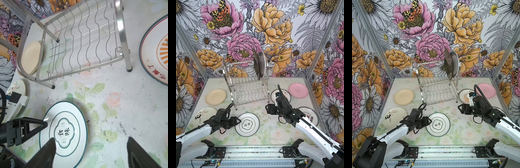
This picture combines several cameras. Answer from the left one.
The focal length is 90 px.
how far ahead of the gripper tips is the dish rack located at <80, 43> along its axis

Something like 374 mm.

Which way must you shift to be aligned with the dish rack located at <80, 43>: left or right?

I'd say left.

